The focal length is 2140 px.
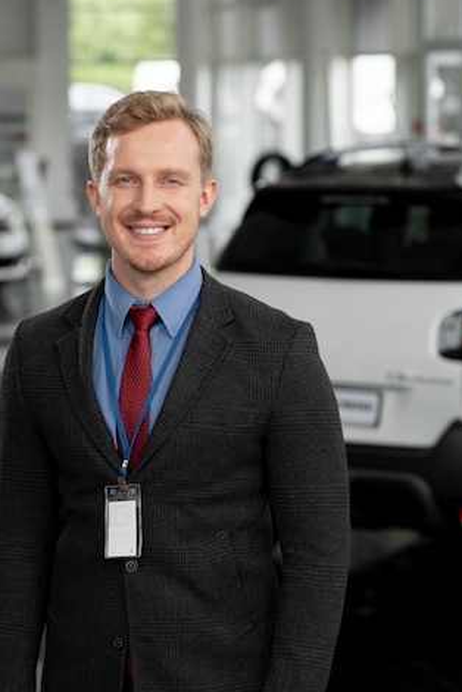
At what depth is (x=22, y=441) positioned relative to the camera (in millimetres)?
3262

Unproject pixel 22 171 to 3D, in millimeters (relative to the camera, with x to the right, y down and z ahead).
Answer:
(-2566, -2157, 26385)

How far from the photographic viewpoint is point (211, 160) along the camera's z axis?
317 cm

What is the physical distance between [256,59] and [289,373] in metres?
42.0

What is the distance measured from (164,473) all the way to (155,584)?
16 cm

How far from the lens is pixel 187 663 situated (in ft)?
10.2

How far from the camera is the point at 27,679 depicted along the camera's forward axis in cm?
325

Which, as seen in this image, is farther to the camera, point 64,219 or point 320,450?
point 64,219

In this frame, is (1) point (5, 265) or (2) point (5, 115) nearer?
(1) point (5, 265)

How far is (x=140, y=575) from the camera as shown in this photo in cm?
308

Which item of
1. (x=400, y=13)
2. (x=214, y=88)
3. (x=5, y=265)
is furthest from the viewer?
(x=214, y=88)

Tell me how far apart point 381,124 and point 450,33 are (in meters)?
10.9

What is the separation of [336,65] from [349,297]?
109 feet

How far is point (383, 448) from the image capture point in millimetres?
7841

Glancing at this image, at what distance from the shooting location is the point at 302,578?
310 centimetres

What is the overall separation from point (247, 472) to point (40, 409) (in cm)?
33

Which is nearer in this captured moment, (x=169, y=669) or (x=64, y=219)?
(x=169, y=669)

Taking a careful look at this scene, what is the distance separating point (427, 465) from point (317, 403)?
4691 millimetres

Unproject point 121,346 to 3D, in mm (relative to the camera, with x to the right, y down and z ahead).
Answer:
(-164, 0, 3196)

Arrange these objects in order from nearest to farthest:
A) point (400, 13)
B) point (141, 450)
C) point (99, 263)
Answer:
point (141, 450) → point (99, 263) → point (400, 13)

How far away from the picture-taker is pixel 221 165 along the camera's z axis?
152 ft

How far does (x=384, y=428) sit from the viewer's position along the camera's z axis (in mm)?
7838

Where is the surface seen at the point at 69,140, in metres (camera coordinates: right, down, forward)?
(-3.07, -3.93, 40.82)
